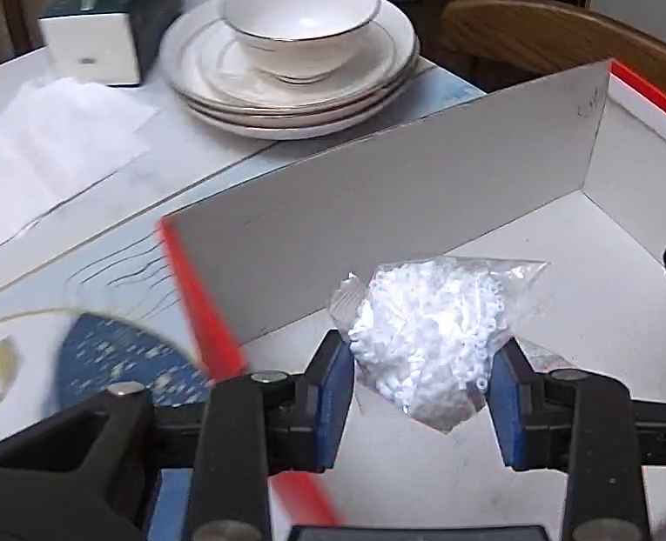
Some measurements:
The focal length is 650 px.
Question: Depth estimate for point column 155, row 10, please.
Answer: 21.5 in

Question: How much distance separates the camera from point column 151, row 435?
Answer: 3.9 in

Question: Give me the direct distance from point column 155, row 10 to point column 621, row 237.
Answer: 17.3 in

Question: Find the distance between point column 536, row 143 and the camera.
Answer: 14.6 in

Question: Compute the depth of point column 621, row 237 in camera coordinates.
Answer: 15.8 in

